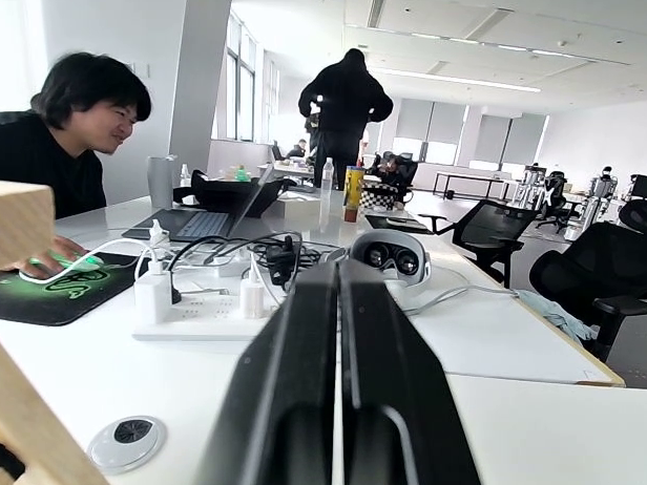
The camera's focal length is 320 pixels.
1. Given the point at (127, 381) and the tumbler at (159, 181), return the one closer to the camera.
The point at (127, 381), I think.
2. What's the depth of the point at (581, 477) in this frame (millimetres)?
Estimated at 268 mm.
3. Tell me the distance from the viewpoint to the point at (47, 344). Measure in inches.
Depth: 15.1 in.
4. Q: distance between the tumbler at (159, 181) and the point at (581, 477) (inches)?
roughly 49.9 in
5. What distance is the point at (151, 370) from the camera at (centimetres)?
35.9 cm.
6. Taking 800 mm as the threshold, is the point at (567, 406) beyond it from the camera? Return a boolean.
False
